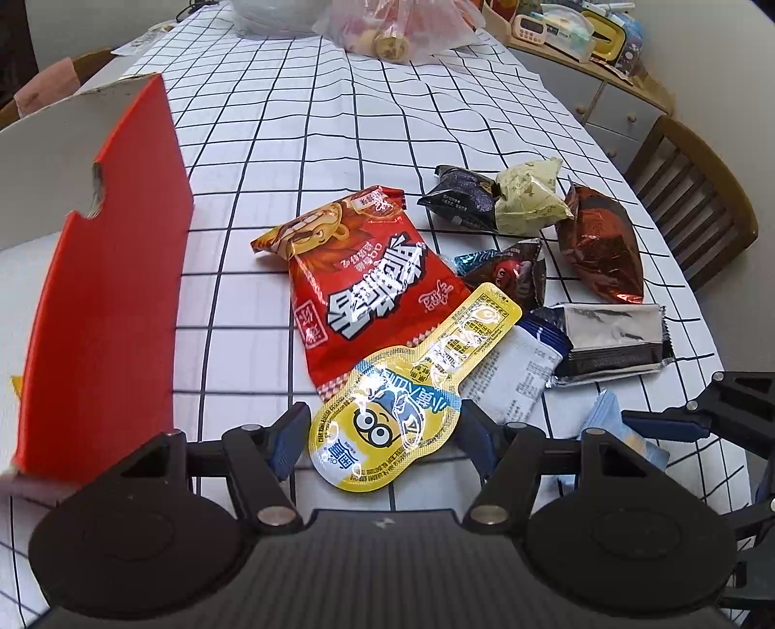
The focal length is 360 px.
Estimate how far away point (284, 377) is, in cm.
18.1
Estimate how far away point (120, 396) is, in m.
0.11
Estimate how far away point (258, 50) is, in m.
0.40
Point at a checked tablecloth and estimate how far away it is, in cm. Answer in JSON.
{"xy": [338, 144], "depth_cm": 28.4}
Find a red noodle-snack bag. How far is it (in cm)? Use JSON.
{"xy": [367, 280], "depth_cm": 18.5}
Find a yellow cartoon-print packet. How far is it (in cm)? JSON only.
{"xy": [412, 387], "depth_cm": 15.3}
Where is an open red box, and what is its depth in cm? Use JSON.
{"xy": [112, 290], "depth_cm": 11.1}
